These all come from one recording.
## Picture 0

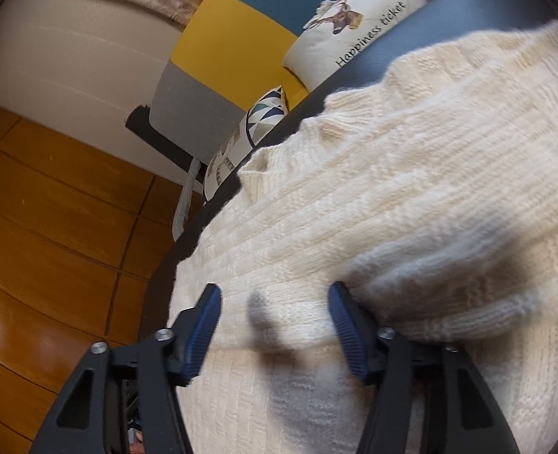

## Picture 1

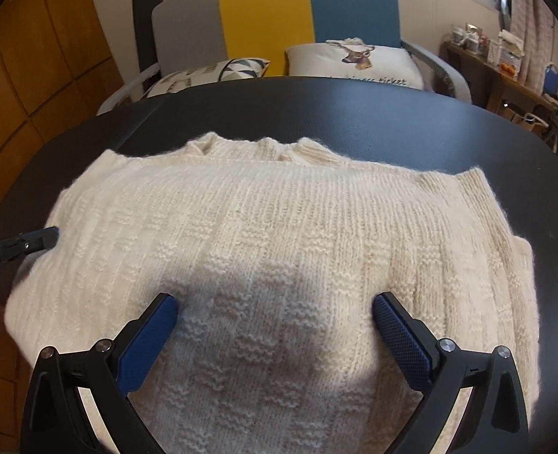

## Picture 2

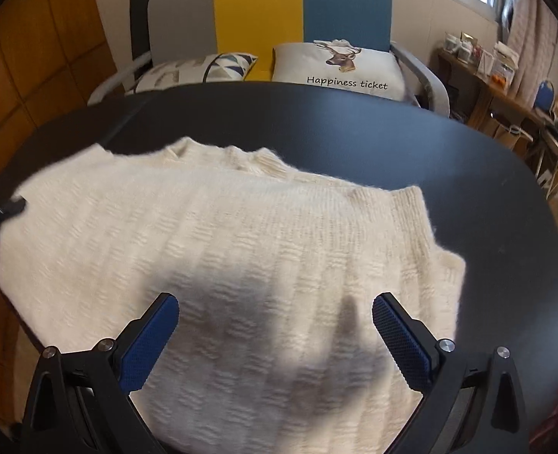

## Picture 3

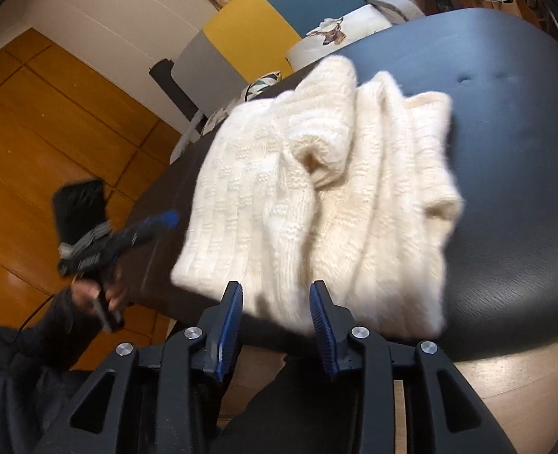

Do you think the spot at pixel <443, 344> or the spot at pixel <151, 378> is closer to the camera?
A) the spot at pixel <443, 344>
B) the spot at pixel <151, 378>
B)
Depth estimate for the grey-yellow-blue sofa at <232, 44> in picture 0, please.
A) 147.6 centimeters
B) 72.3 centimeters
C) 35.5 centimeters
B)
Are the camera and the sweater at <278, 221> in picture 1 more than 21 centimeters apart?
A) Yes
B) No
B)
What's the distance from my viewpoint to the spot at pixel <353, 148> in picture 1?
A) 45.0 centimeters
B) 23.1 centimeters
B)
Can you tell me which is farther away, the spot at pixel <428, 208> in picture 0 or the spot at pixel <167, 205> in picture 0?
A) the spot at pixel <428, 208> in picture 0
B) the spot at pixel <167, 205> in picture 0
B)
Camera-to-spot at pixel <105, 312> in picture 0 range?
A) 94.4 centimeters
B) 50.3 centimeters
A)
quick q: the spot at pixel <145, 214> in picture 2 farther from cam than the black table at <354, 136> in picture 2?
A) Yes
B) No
B)
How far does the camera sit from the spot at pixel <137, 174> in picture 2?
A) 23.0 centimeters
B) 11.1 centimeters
A)
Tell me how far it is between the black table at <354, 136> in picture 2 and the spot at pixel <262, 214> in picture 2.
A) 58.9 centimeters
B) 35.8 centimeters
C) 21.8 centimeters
C)
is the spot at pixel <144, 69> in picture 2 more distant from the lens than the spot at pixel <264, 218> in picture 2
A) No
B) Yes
B)
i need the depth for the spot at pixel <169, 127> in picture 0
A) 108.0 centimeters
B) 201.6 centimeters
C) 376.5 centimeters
A)
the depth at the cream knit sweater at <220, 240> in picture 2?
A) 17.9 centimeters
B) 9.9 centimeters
A)
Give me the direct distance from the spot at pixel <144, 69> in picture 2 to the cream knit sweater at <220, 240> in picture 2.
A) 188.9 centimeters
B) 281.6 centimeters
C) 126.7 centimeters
C)
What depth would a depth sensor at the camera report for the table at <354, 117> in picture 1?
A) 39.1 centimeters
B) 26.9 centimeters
B)
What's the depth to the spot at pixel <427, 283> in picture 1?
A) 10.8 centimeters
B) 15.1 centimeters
A)
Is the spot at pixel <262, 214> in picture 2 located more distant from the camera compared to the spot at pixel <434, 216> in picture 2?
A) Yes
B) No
B)
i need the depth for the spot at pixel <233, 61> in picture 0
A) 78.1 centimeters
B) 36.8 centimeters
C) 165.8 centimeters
A)
